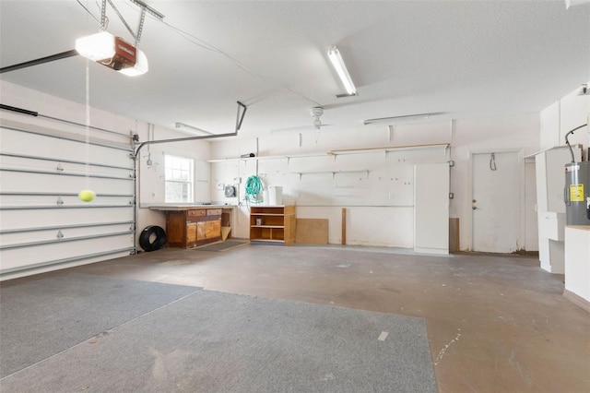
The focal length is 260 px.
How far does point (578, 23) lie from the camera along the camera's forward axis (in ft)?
8.58

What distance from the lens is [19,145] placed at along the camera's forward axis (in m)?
4.08

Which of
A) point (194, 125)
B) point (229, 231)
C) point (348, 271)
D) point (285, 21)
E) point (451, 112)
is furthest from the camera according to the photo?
point (229, 231)

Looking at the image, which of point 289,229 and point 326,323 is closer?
point 326,323

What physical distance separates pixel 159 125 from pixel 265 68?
13.4ft

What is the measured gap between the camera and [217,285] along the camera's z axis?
3590 millimetres

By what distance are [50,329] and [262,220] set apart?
524 cm

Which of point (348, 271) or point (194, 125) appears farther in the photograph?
point (194, 125)

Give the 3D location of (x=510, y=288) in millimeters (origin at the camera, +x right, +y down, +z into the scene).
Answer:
(2797, 1192, 3434)

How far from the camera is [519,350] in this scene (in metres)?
2.04

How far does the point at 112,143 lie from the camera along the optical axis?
540cm

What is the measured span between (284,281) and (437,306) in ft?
6.31

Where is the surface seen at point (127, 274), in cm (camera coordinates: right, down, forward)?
(-264, 123, 417)

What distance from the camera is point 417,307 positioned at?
2.83 m

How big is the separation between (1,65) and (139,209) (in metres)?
3.27

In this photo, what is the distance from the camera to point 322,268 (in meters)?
4.47

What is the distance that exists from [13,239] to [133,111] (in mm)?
2894

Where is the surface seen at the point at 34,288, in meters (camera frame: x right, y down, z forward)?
(-3.46, 1.22, 3.51)

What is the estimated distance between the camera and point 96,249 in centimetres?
509

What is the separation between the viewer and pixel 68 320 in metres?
2.55

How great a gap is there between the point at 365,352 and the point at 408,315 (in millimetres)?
870

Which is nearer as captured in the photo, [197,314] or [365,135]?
[197,314]

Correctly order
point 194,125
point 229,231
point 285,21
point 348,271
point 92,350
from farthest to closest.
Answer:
point 229,231 → point 194,125 → point 348,271 → point 285,21 → point 92,350
